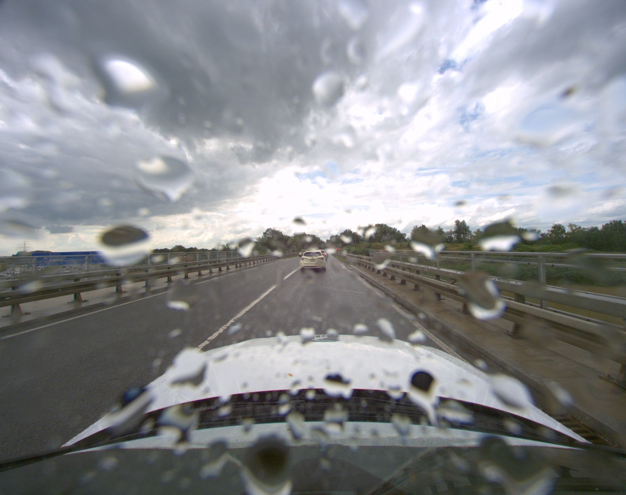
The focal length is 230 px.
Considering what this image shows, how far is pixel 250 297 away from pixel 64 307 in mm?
4735

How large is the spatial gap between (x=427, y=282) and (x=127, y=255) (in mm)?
14291

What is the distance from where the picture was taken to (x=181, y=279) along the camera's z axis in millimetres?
11951

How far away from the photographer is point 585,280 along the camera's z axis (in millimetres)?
64325

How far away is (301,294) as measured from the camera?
25.1 feet

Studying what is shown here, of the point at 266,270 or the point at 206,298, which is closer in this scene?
the point at 206,298

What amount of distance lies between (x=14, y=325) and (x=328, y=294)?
717cm

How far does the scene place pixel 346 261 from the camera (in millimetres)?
25630

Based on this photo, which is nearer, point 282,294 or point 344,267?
point 282,294

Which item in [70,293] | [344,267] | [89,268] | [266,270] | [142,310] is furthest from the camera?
[344,267]

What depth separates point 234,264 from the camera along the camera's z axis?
706 inches

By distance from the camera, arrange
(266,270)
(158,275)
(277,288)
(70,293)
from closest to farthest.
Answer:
(70,293) < (277,288) < (158,275) < (266,270)

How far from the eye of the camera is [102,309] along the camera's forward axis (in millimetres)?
6141

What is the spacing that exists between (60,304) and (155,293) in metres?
2.33

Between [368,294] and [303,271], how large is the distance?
878 cm

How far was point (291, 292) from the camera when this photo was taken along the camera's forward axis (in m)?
8.17

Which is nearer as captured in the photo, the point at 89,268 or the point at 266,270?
the point at 89,268

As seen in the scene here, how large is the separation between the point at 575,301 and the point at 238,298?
23.5 feet

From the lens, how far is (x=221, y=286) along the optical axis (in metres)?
9.57

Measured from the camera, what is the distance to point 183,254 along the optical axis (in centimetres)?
1727

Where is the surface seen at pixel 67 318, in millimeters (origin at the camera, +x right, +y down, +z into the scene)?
(-5742, 1647, 5392)

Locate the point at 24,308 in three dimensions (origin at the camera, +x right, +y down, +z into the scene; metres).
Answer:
(-6.89, 1.46, 5.51)

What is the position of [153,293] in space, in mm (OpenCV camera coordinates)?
(-5866, 1668, 8387)
